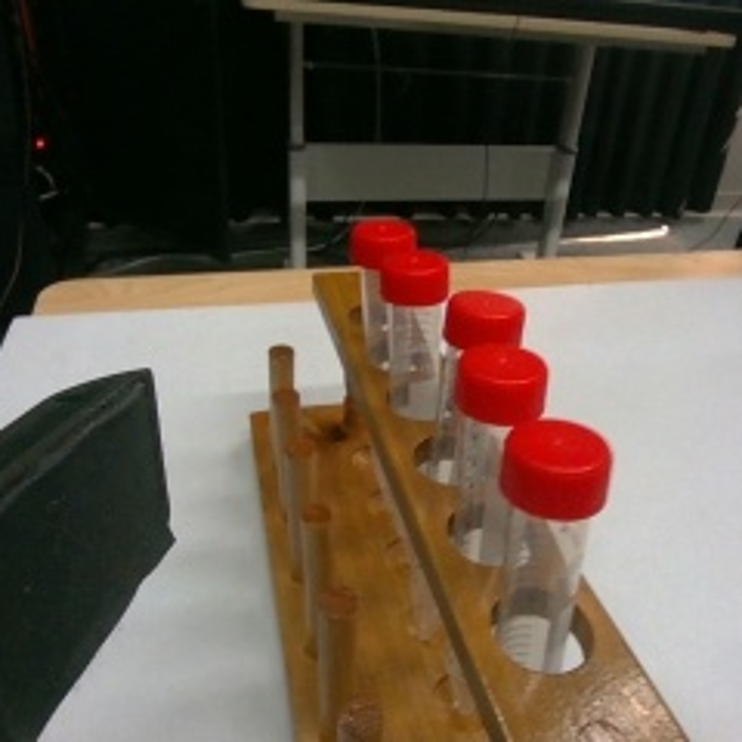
How wide do my fingers need to spread to hold the red cap located at <554, 477>? Answer: I'd say 0.019 meters.
Depth of the wooden tube rack located at <595, 703> from the viewer? Answer: I'd say 0.134 meters.
